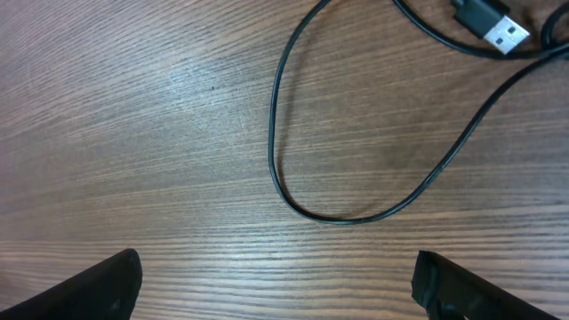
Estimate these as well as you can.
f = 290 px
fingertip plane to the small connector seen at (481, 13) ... 7 centimeters.
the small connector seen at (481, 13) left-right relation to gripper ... Right.
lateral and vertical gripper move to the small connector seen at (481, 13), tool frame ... Right 9 centimeters, up 8 centimeters.
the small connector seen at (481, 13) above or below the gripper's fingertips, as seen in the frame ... Above.
